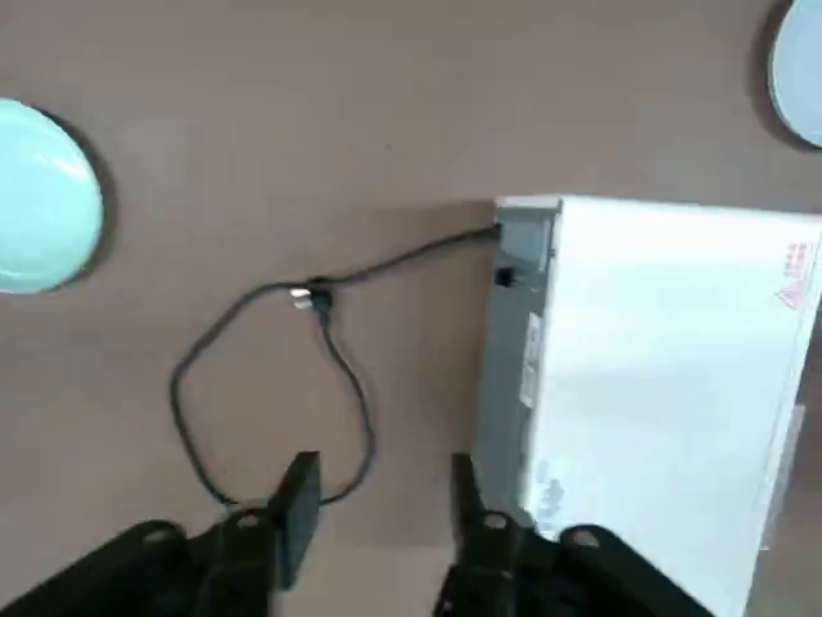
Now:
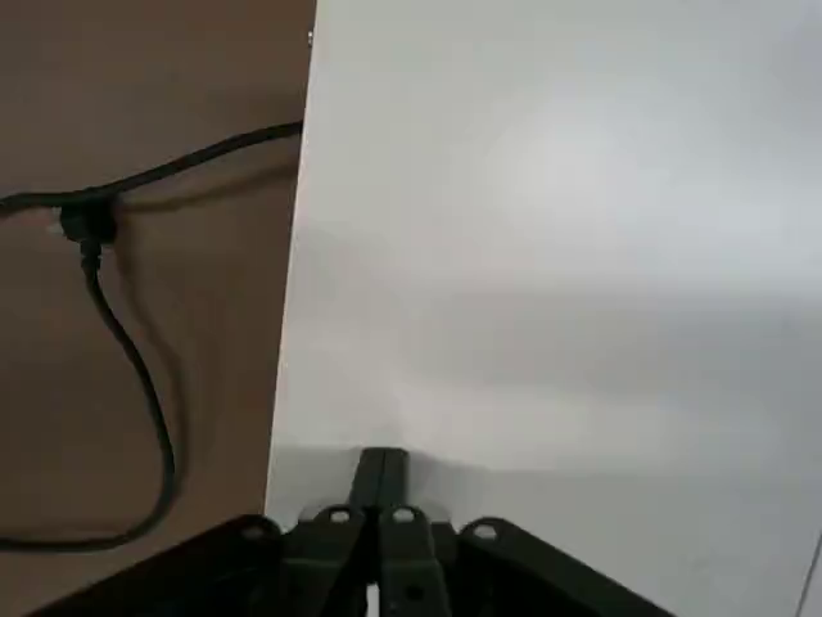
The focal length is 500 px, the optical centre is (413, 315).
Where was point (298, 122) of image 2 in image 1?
[452, 227]
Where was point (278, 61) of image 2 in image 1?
[434, 187]
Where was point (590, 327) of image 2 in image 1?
[668, 362]
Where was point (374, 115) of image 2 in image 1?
[581, 286]
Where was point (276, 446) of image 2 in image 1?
[538, 423]
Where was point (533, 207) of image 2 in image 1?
[645, 316]
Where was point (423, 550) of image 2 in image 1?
on the gripper
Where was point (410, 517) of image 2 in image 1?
on the gripper
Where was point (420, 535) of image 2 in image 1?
on the gripper
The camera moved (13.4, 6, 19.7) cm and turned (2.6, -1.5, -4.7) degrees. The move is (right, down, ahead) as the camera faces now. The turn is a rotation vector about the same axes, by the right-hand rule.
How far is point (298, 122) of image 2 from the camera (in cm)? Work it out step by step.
Match in image 1: (452, 227)
Lens distortion: small
With the camera's turn undone = (452, 227) rotated by (-2.6, 1.5, 4.7) degrees = (471, 254)
Disparity in x = 471 - 298 = 173 px
Pixels from centre = 471 - 413 = 58 px
Depth = (focal length * move right - pixels from centre * move ahead) / disparity = (500 * 13.4 - 58 * 19.7) / 173 = (6700 - 1142.6) / 173 = 5557.4 / 173 = 32.1 cm
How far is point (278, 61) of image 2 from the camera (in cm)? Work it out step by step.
Match in image 1: (434, 187)
Lens distortion: small
With the camera's turn undone = (434, 187) rotated by (-2.6, 1.5, 4.7) degrees = (456, 213)
Disparity in x = 456 - 278 = 178 px
Pixels from centre = 456 - 413 = 43 px
Depth = (focal length * move right - pixels from centre * move ahead) / disparity = (500 * 13.4 - 43 * 19.7) / 178 = (6700 - 847.1) / 178 = 5852.9 / 178 = 32.9 cm
